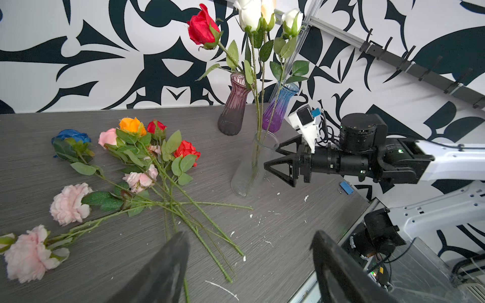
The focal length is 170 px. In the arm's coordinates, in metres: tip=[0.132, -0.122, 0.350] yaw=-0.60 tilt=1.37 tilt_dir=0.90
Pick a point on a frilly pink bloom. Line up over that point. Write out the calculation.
Frilly pink bloom: at (68, 210)
Where the gripper would land: below the picture
Gap right in the picture ≈ -0.261 m
Gap up in the picture ≈ 0.140 m
Picture right, in the arm's axes = (cos(yaw), sin(yaw)) = (cos(-0.60), sin(-0.60)) = (0.825, -0.565)
Picture up, in the arm's axes = (-sin(yaw), cos(yaw)) = (0.565, 0.825)
Move = gap right × picture right + gap up × picture up = -0.261 × (0.825, -0.565) + 0.140 × (0.565, 0.825) = (-0.136, 0.263) m
New position = tip + move = (0.132, -0.122) + (-0.136, 0.263) = (-0.004, 0.141) m
Distance to move = √((-0.136)² + 0.263²) = 0.296 m
Lined up to begin with (within 0.02 m)? 0.296 ≥ 0.02, so no
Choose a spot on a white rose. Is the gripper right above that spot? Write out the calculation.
White rose: at (250, 9)
Where the gripper would land: below the picture
Gap right in the picture ≈ -0.020 m
Gap up in the picture ≈ 0.314 m
Picture right, in the arm's axes = (cos(yaw), sin(yaw)) = (cos(-0.60), sin(-0.60)) = (0.825, -0.565)
Picture up, in the arm's axes = (-sin(yaw), cos(yaw)) = (0.565, 0.825)
Move = gap right × picture right + gap up × picture up = -0.020 × (0.825, -0.565) + 0.314 × (0.565, 0.825) = (0.161, 0.270) m
New position = tip + move = (0.132, -0.122) + (0.161, 0.270) = (0.293, 0.148) m
Distance to move = √(0.161² + 0.270²) = 0.314 m
Lined up (within 0.02 m)? 0.314 ≥ 0.02, so no
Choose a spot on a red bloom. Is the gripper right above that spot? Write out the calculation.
Red bloom: at (201, 35)
Where the gripper would land: below the picture
Gap right in the picture ≈ -0.093 m
Gap up in the picture ≈ 0.315 m
Picture right, in the arm's axes = (cos(yaw), sin(yaw)) = (cos(-0.60), sin(-0.60)) = (0.825, -0.565)
Picture up, in the arm's axes = (-sin(yaw), cos(yaw)) = (0.565, 0.825)
Move = gap right × picture right + gap up × picture up = -0.093 × (0.825, -0.565) + 0.315 × (0.565, 0.825) = (0.101, 0.312) m
New position = tip + move = (0.132, -0.122) + (0.101, 0.312) = (0.233, 0.190) m
Distance to move = √(0.101² + 0.312²) = 0.328 m
Lined up (within 0.02 m)? 0.328 ≥ 0.02, so no
